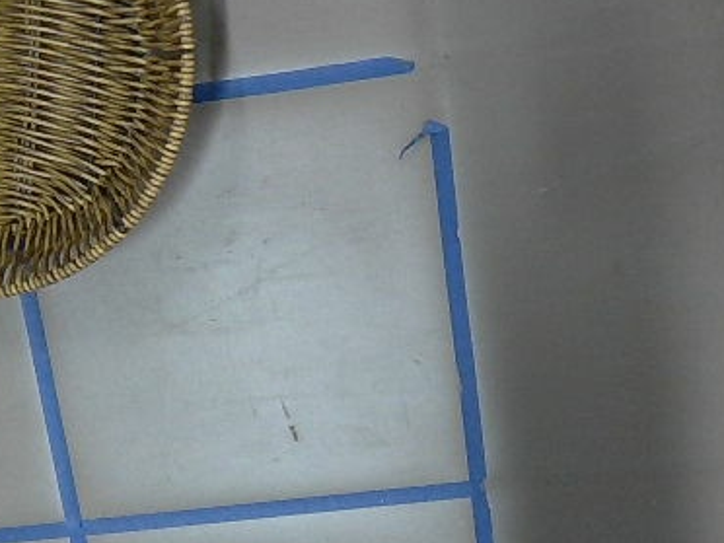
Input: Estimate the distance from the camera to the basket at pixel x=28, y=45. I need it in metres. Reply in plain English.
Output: 0.466 meters.
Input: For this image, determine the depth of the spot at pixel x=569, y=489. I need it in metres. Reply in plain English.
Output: The depth is 0.492 meters.
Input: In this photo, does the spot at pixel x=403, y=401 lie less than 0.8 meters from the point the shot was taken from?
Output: yes
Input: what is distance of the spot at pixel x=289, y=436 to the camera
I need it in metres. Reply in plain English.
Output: 0.499 meters, roughly.
